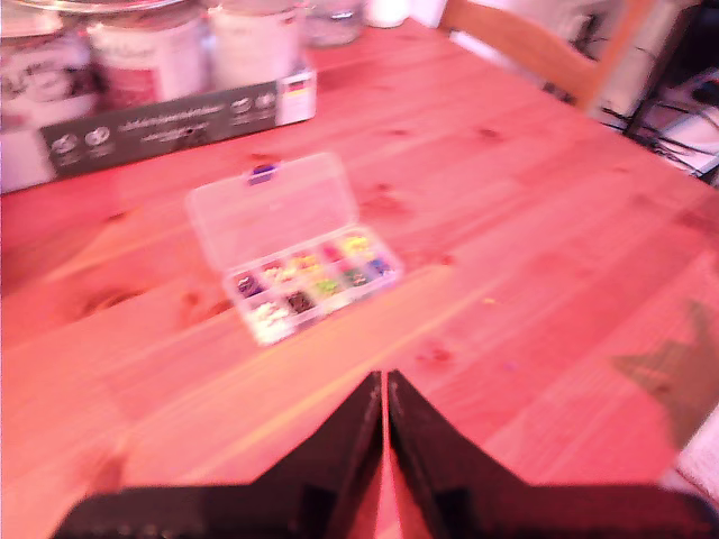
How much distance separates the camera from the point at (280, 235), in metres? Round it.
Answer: roughly 0.43 metres
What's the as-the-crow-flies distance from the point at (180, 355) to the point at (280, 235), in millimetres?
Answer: roughly 133 millimetres
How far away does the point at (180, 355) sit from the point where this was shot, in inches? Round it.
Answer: roughly 14 inches
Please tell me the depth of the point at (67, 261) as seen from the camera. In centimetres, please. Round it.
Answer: roughly 39 centimetres
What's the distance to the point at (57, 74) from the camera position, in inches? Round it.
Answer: roughly 16 inches
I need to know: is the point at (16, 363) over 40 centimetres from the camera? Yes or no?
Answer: no
